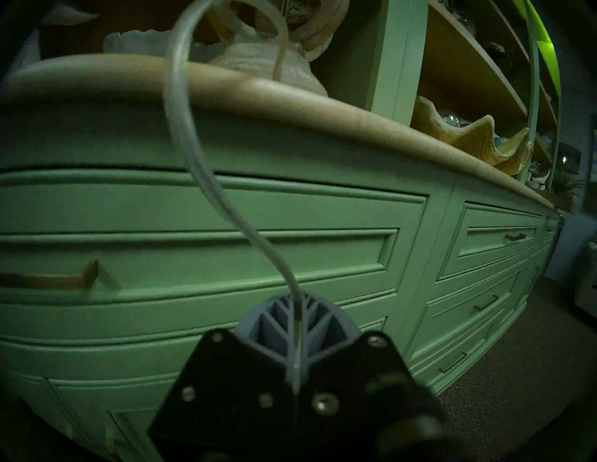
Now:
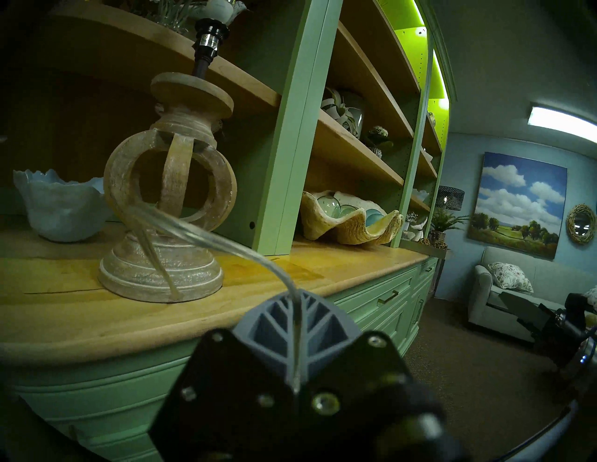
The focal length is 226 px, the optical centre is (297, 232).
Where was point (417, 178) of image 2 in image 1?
[539, 120]
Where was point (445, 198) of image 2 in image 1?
[564, 158]
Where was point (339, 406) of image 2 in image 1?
on the gripper
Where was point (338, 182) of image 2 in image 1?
[453, 107]
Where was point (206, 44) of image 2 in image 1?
out of view
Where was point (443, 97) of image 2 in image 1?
[548, 42]
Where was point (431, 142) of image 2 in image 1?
[548, 82]
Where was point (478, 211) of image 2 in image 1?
[593, 178]
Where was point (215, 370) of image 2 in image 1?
on the gripper
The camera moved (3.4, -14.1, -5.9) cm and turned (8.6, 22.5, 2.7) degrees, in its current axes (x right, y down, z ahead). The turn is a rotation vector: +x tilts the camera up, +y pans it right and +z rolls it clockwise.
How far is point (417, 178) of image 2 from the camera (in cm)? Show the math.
Same point in image 1: (539, 120)
Lens distortion: too large to triangulate
Estimated depth ~ 184.3 cm
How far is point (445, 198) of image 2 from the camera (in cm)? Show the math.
Same point in image 1: (564, 158)
Lens distortion: too large to triangulate
Estimated depth ~ 292.6 cm
